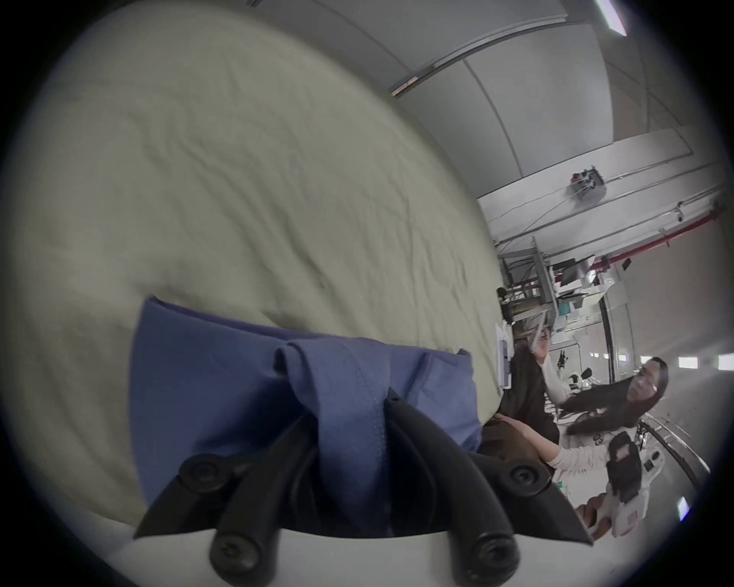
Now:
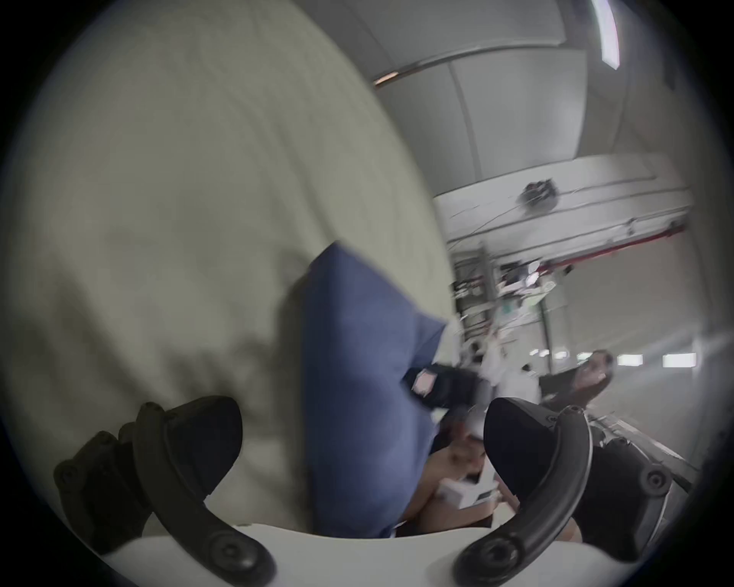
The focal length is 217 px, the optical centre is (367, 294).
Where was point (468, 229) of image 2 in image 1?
[518, 228]
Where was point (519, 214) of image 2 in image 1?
[569, 208]
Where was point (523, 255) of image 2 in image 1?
[578, 251]
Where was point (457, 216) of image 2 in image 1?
[505, 215]
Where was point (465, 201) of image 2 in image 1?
[513, 199]
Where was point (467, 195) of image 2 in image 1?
[514, 193]
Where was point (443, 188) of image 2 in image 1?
[487, 189]
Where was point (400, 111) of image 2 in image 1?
[424, 115]
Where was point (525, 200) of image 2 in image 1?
[572, 192]
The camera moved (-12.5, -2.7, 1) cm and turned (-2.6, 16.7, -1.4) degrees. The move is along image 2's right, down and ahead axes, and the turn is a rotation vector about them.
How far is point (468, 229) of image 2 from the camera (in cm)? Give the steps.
Match in image 1: (518, 228)
Lens distortion: too large to triangulate
Estimated depth: about 229.8 cm
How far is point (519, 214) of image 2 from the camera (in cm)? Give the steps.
Match in image 1: (569, 208)
Lens distortion: too large to triangulate
Estimated depth: about 200.3 cm
